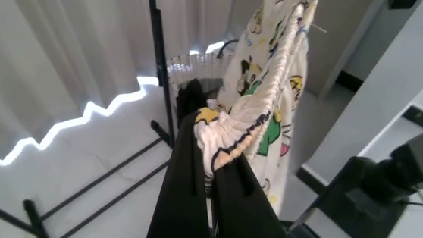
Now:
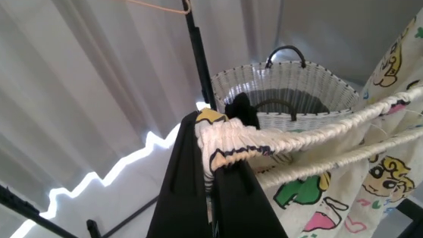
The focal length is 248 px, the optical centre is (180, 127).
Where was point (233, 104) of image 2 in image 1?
[186, 90]
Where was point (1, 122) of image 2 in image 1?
out of view
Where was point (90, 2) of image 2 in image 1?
out of view
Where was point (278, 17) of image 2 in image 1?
[230, 12]
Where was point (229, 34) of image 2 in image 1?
[184, 21]
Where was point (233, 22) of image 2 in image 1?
[189, 9]
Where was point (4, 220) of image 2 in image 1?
out of view
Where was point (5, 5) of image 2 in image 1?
out of view
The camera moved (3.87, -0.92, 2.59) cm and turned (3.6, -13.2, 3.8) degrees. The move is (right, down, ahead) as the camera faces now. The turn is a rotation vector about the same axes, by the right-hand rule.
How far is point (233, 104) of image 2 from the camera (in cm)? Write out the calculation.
Same point in image 1: (186, 90)
Lens distortion: small
With the camera's turn undone = (186, 90) rotated by (-3.6, 13.2, -3.8) degrees = (242, 103)
Parallax in x = 242 − 233 = 9 px, too small to triangulate
Estimated depth ≈ 79.9 cm
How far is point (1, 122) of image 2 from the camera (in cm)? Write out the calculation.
Same point in image 1: out of view, so can't triangulate
Estimated depth ≈ 96.6 cm
